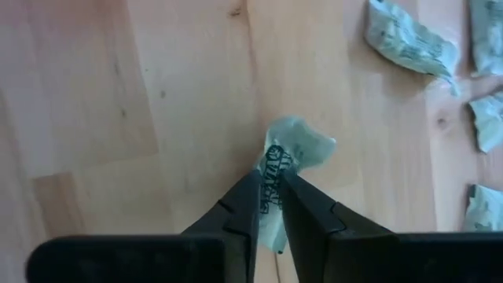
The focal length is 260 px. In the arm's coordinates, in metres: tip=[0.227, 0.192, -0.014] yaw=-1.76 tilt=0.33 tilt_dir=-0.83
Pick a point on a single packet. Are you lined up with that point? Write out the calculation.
Single packet: at (297, 147)
Spot straight below the gripper: (274, 183)
Gap right in the picture ~ 0.008 m
Gap up in the picture ~ 0.016 m
Picture right, in the arm's axes = (cos(yaw), sin(yaw)) = (cos(-1.76), sin(-1.76)) = (-0.188, -0.982)
Picture up, in the arm's axes = (-sin(yaw), cos(yaw)) = (0.982, -0.188)
Move = gap right * picture right + gap up * picture up = 0.008 * (-0.188, -0.982) + 0.016 * (0.982, -0.188) = (0.014, -0.011) m
New position = tip + move = (0.227, 0.192) + (0.014, -0.011) = (0.241, 0.181) m
Distance to move = sqrt(0.014**2 + (-0.011)**2) = 0.018 m
Lined up (within 0.02 m)? 0.018 < 0.02, so yes
